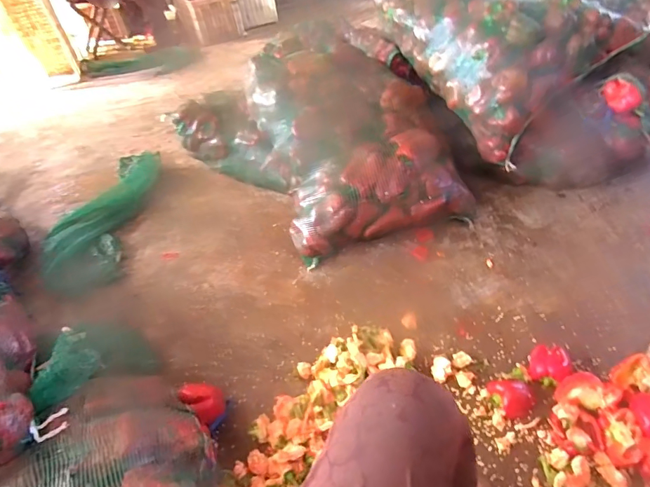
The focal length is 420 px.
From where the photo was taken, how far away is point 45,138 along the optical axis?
2.080m

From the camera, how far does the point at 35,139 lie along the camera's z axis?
2081mm

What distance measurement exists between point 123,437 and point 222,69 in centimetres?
240.5

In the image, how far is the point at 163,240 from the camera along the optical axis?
131.5 centimetres

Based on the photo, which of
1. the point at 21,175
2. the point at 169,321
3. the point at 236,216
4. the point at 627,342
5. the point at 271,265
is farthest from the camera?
the point at 21,175

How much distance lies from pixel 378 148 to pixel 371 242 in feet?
0.875

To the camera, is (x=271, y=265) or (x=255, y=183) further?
(x=255, y=183)

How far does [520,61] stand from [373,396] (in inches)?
43.93

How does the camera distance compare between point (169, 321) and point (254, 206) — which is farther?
point (254, 206)

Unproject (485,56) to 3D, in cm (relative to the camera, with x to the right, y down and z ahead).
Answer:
(42.0, -48.9, 106.5)

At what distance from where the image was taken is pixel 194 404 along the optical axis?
77.3cm

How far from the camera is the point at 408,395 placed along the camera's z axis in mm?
326

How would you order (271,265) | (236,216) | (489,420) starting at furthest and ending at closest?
(236,216)
(271,265)
(489,420)

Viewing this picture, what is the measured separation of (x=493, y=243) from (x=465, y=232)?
83 mm

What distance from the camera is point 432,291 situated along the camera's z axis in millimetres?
1017

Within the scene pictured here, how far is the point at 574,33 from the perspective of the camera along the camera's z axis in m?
1.083

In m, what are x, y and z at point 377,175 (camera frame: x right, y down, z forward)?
(0.143, -0.182, 1.103)

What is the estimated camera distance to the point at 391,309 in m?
1.000

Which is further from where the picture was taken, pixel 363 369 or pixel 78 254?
pixel 78 254

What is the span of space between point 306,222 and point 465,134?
2.106ft

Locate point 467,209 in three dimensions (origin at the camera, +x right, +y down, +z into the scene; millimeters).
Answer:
(401, -96, 1145)

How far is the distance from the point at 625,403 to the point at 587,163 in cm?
77.2

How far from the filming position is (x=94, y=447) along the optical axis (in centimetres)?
59.9
